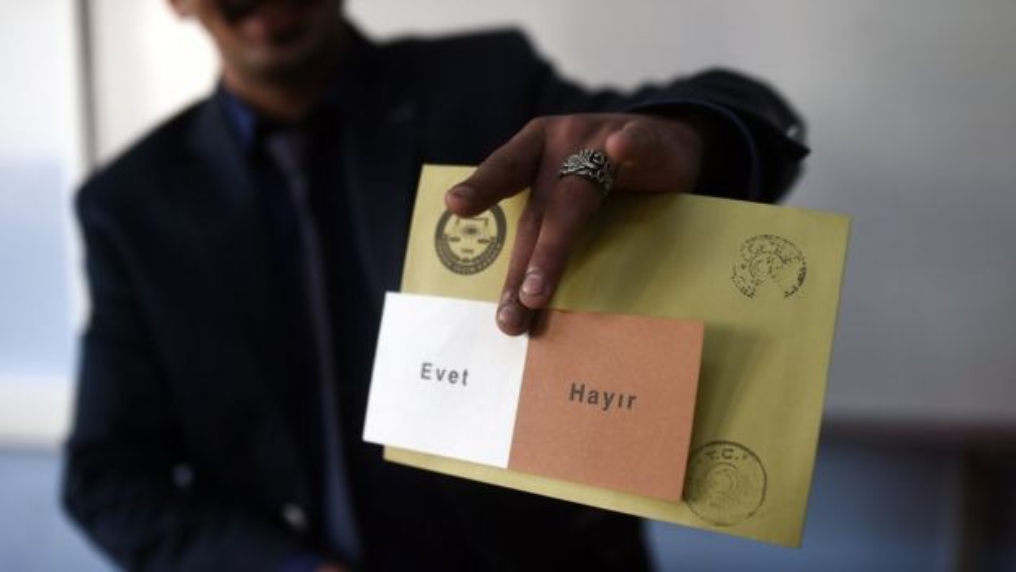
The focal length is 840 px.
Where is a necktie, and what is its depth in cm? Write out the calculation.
Position in the image: (321, 339)
Opposite edges: (292, 131), (347, 558)
Apparent size = sqrt((347 - 292)^2 + (558 - 131)^2) = 431 px
True size: about 47.0 cm
Distance = focal length * true size / apparent size = 840 * 47.0 / 431 = 91.6 cm
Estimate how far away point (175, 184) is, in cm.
94.3
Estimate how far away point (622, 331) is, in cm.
40.8
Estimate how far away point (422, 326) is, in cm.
44.3
